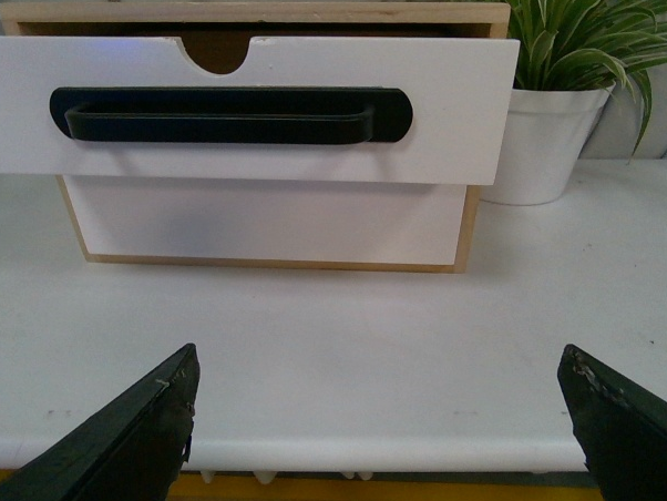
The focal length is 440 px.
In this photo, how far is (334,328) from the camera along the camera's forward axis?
333mm

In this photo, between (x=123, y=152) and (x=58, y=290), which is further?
(x=58, y=290)

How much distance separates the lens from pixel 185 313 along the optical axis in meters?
0.350

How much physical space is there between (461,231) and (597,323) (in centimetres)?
12.6

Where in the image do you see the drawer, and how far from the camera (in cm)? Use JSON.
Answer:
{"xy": [450, 106], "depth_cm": 24.4}

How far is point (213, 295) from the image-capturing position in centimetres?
36.7

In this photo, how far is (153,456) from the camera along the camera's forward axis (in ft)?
0.259

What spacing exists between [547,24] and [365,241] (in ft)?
0.921

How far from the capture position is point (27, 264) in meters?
0.414

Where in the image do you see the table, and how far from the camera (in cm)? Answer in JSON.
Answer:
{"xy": [345, 328], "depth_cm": 33.3}

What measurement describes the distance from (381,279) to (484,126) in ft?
0.572

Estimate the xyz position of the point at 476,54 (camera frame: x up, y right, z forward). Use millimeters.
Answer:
(102, 75, 230)

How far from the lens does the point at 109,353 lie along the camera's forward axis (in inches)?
12.29

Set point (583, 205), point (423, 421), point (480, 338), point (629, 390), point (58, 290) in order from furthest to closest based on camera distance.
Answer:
point (583, 205), point (58, 290), point (480, 338), point (423, 421), point (629, 390)

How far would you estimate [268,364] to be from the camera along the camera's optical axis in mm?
302

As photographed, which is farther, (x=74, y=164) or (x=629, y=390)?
(x=74, y=164)

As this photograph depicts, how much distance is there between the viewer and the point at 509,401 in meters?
0.272

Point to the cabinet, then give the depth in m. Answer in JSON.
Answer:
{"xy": [256, 12], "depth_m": 0.298}

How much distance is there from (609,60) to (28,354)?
1.684ft

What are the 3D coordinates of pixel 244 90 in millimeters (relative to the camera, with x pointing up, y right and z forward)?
(88, -49, 243)
